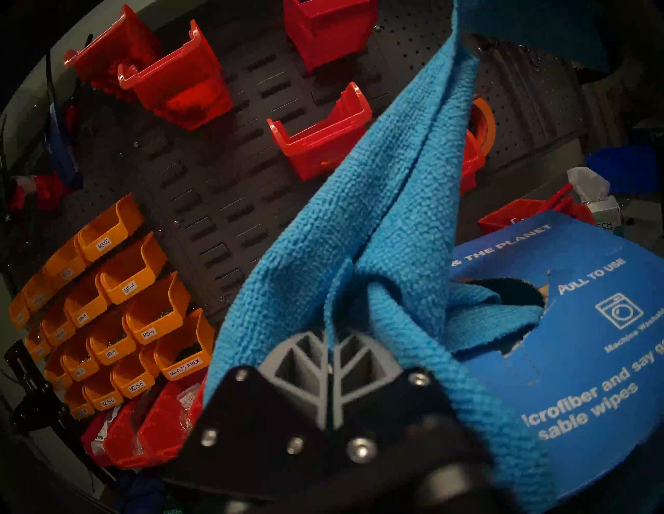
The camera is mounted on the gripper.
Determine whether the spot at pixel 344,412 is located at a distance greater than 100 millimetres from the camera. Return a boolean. false
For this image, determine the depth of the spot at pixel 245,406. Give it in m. About 0.067 metres.
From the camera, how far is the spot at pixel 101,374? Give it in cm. 38.5 centimetres from the camera.
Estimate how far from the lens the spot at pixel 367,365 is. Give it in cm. It's roughly 9.0 centimetres from the lens.
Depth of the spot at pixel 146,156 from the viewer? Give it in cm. The depth is 37.5 centimetres.
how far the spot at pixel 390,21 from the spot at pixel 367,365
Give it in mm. Close to 544 millimetres.
